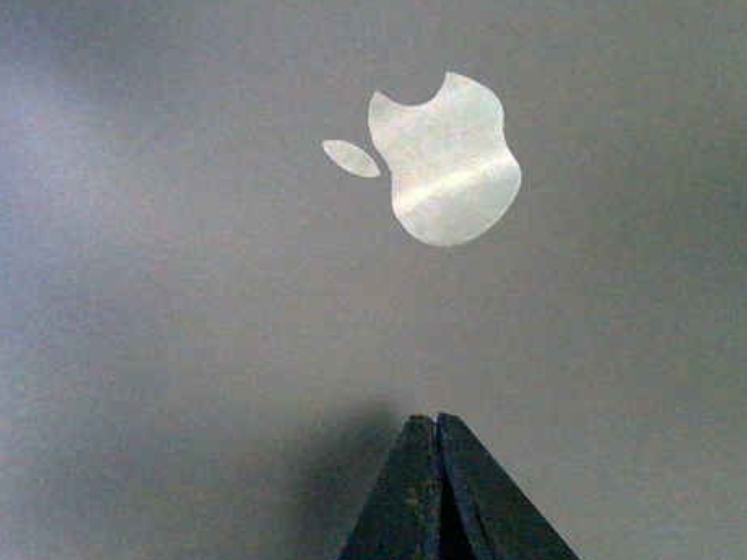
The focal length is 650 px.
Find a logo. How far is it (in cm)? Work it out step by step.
Pixel: (445, 161)
Edges: (430, 99), (470, 238)
Size in the image = sqrt((470 - 430)^2 + (238 - 99)^2) = 145 px
Physical size: about 2.7 cm
Depth = focal length * physical size / size in the image = 650 * 2.7 / 145 = 12.1 cm
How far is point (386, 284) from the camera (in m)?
0.111
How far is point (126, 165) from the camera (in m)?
0.095
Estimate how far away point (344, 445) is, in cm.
10.4
